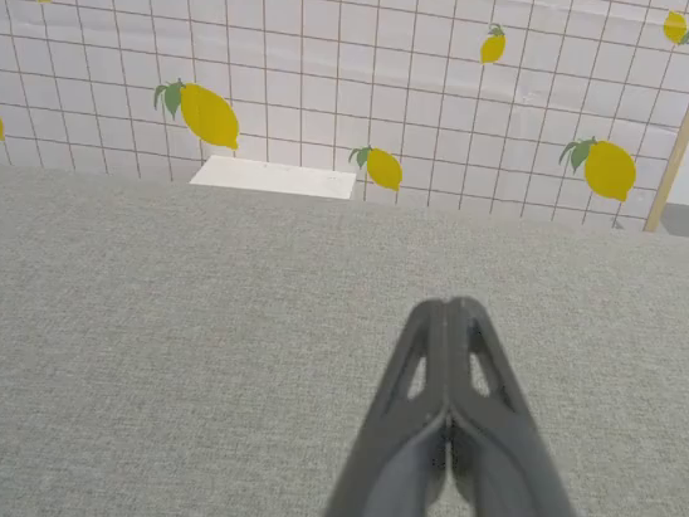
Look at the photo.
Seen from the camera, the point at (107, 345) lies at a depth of 27.6 centimeters.
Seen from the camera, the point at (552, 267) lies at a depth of 35.2 centimeters.
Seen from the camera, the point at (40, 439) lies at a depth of 23.3 centimeters.
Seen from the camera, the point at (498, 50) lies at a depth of 81.5 centimeters.
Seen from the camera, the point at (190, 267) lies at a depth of 33.0 centimeters.
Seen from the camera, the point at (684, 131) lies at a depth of 83.4 centimeters.
